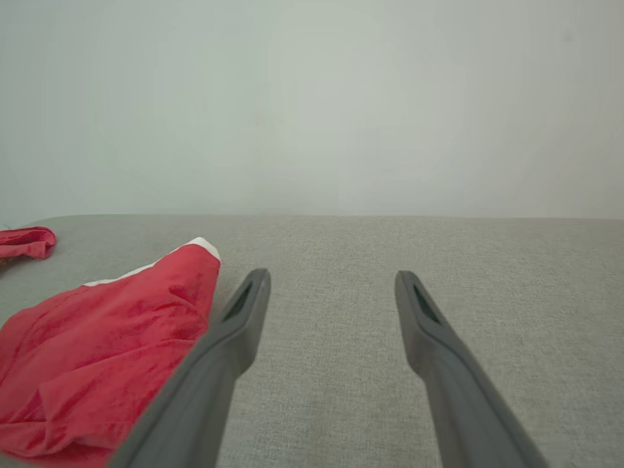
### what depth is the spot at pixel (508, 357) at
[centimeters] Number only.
21.5

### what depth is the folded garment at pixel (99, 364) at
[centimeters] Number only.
20.5

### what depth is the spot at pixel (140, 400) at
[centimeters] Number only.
19.3

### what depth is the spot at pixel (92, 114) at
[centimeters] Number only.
74.5

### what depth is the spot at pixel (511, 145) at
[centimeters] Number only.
57.5

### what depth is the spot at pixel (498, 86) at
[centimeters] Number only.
53.5

